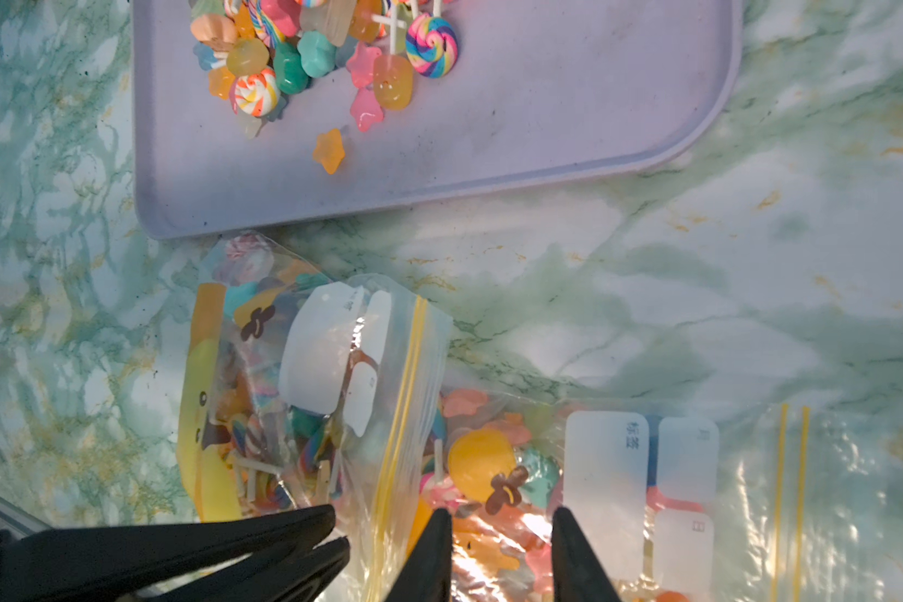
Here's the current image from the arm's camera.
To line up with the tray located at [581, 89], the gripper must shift right.
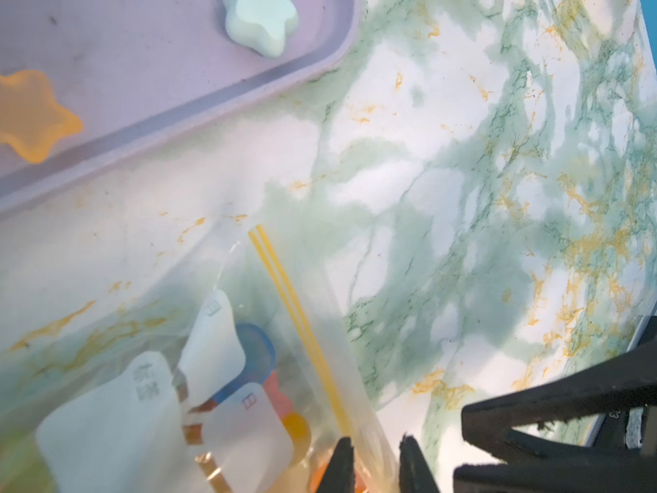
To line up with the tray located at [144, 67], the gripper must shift left.
